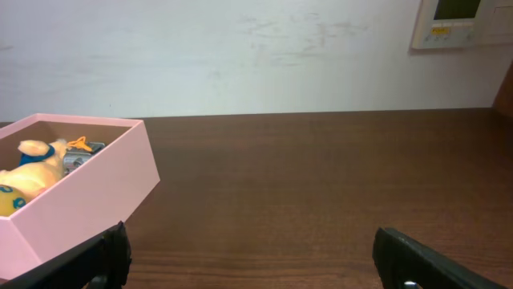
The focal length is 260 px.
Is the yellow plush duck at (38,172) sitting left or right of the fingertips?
left
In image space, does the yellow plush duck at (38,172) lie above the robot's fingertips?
yes
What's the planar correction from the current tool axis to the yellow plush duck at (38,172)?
11.0 inches left, then 4.0 inches down
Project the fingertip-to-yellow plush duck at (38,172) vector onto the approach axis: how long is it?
around 8.3 inches
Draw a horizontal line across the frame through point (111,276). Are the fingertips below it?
no
